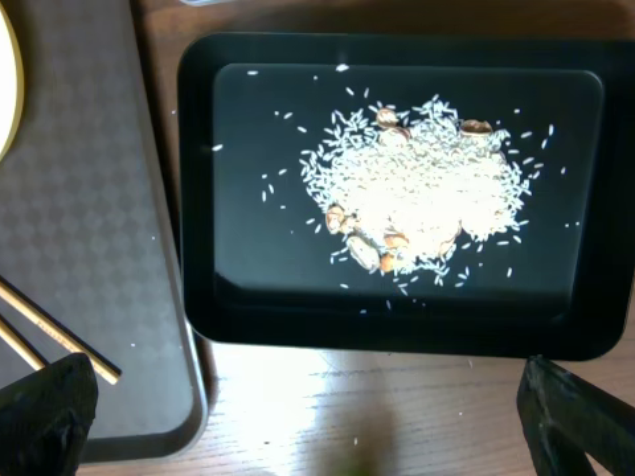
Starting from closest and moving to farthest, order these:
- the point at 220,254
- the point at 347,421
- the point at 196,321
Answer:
1. the point at 196,321
2. the point at 220,254
3. the point at 347,421

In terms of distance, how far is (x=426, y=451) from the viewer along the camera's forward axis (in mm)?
332

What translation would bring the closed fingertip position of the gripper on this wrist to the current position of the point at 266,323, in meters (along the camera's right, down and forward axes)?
(-0.032, 0.025, 0.206)

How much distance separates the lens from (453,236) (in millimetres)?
292

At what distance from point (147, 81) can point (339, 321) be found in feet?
0.69

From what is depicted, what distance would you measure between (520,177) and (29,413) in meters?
0.29

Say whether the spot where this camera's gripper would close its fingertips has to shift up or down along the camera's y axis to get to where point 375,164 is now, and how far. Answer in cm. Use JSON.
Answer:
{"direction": "up", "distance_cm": 8.3}

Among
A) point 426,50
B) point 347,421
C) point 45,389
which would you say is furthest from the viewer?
point 347,421

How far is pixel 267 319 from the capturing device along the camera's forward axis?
0.30 metres

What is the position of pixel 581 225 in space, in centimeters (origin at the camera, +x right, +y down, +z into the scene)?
(17.5, -0.8, 29.0)

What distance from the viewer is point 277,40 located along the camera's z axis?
246 mm

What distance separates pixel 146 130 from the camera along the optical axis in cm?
28.2

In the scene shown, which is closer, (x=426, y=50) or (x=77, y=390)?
(x=77, y=390)

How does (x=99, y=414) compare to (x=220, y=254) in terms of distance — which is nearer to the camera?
(x=220, y=254)

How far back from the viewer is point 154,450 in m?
0.33

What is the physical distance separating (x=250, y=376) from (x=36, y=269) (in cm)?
17.8

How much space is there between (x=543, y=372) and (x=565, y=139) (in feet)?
0.79

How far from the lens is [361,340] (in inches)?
11.29

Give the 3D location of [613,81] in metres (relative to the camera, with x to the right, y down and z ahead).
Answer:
(0.179, -0.095, 0.264)

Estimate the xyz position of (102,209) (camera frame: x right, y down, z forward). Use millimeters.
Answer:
(-152, -20, 297)

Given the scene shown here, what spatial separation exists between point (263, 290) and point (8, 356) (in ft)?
0.69

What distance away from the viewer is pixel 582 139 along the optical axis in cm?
27.8

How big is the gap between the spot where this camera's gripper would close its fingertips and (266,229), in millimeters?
208

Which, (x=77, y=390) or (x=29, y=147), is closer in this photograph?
(x=77, y=390)

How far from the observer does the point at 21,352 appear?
32.0cm

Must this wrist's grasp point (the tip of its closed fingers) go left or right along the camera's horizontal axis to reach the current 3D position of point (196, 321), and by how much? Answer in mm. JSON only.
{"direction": "left", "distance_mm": 76}

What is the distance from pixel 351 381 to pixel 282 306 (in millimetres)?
78
